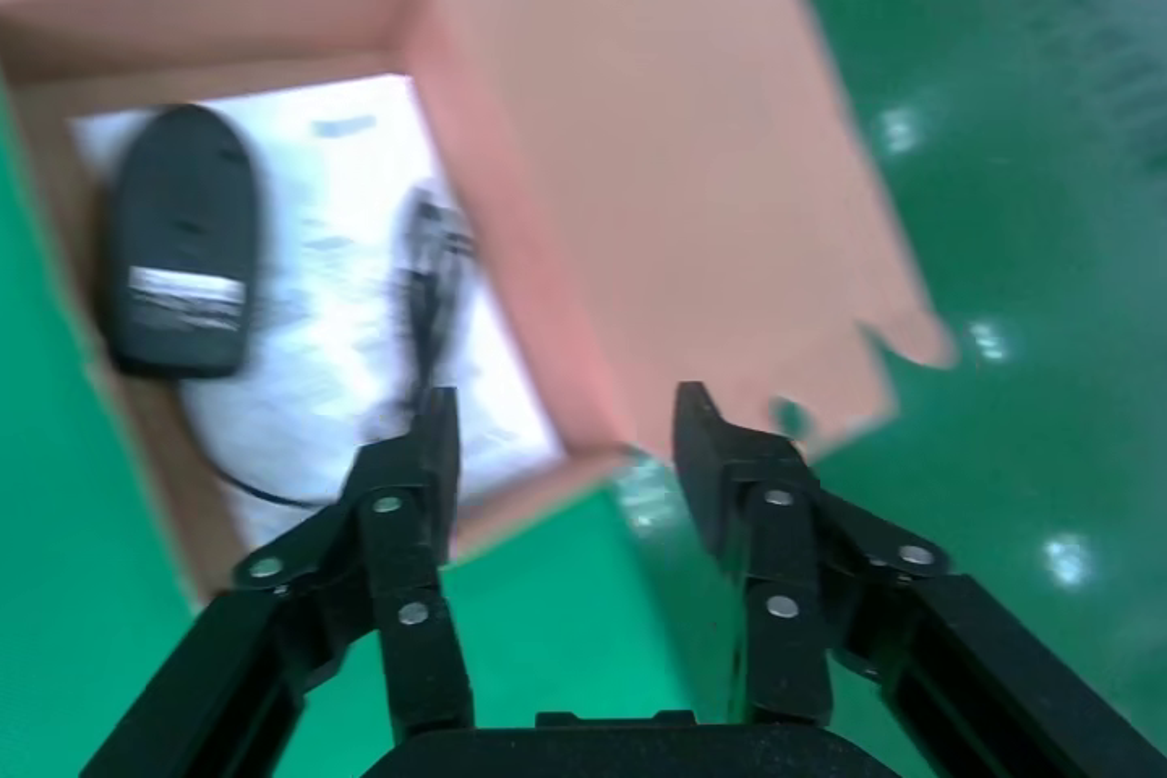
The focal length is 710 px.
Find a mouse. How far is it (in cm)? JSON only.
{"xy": [180, 240], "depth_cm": 28.4}
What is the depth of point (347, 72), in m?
0.361
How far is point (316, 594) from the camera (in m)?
0.103
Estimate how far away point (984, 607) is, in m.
0.093
